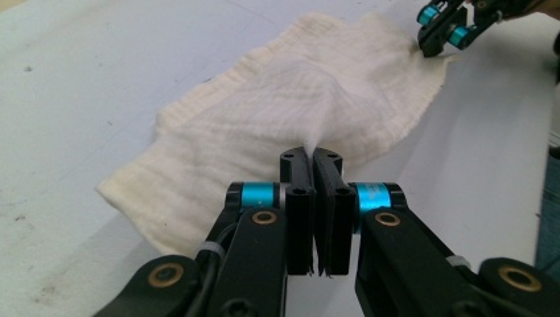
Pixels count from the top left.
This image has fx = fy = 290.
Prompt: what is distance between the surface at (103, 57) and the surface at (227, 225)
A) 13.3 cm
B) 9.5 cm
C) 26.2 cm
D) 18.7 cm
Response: C)

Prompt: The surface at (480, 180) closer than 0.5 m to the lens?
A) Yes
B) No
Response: A)

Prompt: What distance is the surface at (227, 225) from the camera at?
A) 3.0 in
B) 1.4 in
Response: A)

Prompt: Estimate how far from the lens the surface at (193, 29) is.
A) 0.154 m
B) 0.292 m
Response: B)

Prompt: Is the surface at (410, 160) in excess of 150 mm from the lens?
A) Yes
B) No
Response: A)

